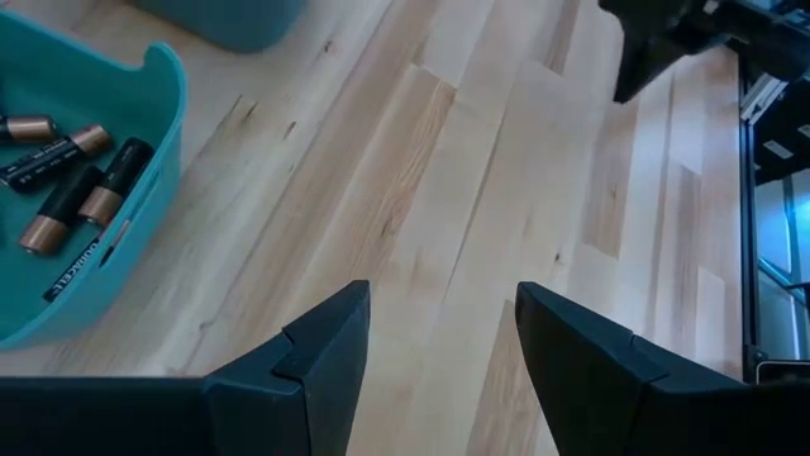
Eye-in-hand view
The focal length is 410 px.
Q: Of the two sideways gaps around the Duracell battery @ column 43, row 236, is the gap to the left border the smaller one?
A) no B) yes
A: B
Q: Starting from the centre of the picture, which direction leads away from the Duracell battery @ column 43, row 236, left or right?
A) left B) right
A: B
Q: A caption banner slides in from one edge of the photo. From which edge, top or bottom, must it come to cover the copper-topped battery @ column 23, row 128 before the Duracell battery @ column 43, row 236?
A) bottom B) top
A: B
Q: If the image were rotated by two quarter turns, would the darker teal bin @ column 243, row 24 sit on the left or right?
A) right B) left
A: A
